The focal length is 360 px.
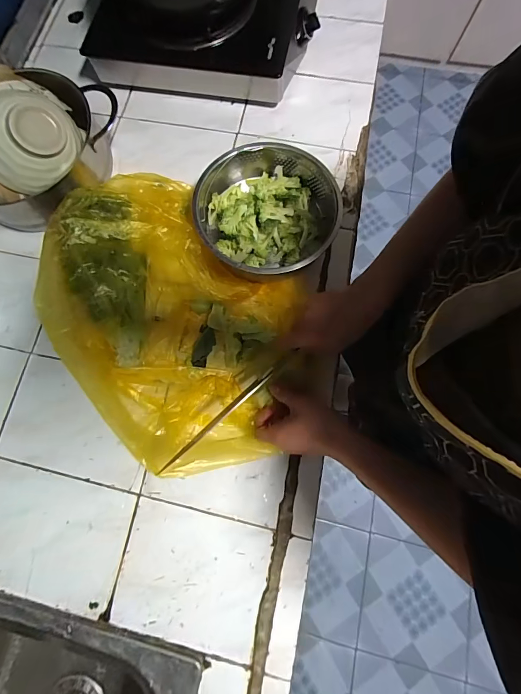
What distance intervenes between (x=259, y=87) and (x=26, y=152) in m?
0.378

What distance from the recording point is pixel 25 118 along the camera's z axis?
405 mm

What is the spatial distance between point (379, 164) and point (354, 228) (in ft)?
3.313

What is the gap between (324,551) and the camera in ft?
3.851

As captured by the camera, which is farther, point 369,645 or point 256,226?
point 369,645

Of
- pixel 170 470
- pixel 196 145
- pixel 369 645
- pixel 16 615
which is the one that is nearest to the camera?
pixel 170 470

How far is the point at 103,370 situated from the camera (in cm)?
48.6

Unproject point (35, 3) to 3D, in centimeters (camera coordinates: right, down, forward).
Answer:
(-49.0, -74.9, 65.9)

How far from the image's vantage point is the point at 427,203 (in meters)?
0.376

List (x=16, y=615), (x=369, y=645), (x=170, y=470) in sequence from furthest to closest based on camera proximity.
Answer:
(x=369, y=645)
(x=16, y=615)
(x=170, y=470)

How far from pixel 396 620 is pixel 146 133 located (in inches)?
54.87

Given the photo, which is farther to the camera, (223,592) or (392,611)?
(392,611)

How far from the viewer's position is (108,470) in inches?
20.34

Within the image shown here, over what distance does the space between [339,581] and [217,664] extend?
0.790m

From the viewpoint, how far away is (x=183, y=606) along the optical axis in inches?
19.47

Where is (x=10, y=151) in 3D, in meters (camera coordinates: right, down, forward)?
(-0.324, -0.255, 0.418)

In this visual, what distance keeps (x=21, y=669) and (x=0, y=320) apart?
60.7 centimetres

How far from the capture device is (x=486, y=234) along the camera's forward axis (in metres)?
0.261

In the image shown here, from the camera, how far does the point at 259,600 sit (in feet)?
1.625

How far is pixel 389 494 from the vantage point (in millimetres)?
390

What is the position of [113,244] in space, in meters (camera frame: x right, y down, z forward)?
(-0.195, -0.140, 0.452)

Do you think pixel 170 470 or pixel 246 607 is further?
pixel 246 607

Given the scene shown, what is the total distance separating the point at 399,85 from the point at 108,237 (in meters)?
1.538
